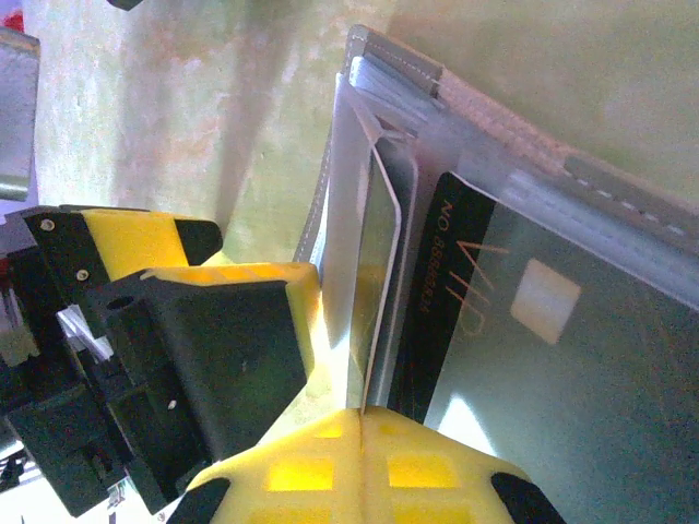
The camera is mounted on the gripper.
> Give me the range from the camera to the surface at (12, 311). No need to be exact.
It's 11 cm away.
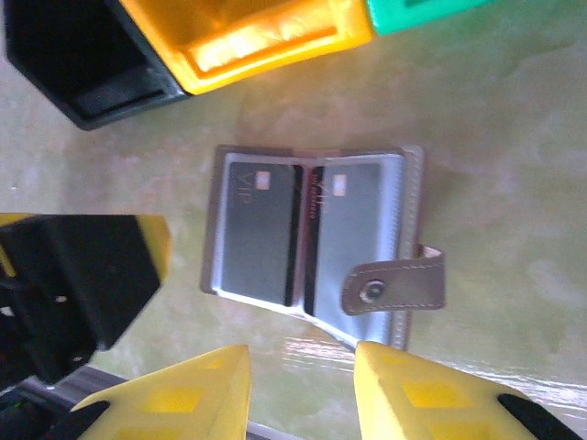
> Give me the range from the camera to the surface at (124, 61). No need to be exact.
It's 29 cm away.
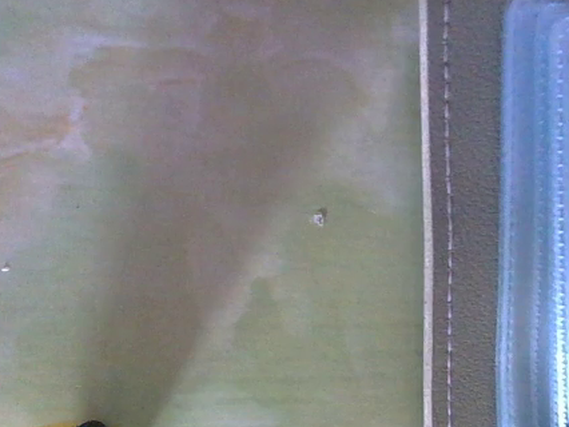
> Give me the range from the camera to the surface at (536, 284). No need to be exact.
It's 8 cm away.
